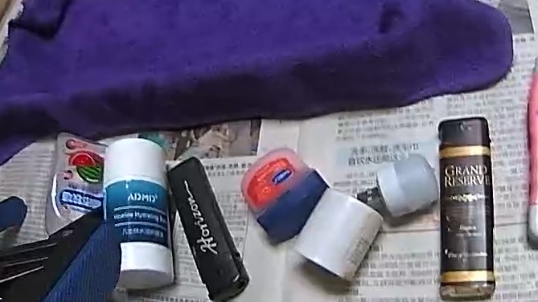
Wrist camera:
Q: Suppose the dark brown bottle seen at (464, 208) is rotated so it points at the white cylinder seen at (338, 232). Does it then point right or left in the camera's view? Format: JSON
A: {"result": "left"}
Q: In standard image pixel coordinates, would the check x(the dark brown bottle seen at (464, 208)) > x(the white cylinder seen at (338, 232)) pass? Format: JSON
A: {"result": "yes"}
